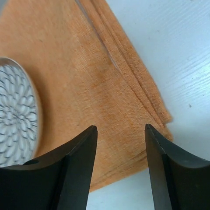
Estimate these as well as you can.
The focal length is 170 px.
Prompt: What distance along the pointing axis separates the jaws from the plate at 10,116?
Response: The plate at 10,116 lies ahead of the gripper tips, along the gripper axis, by 11.4 centimetres.

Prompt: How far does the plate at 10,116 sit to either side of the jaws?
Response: For the fingers to line up with the plate at 10,116, the hand should shift 21.5 centimetres left.

